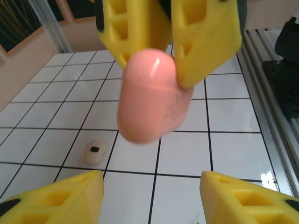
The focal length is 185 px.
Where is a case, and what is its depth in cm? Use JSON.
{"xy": [147, 98], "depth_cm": 7.3}
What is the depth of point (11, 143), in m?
0.458
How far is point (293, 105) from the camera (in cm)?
38.2
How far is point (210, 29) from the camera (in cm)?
7.3
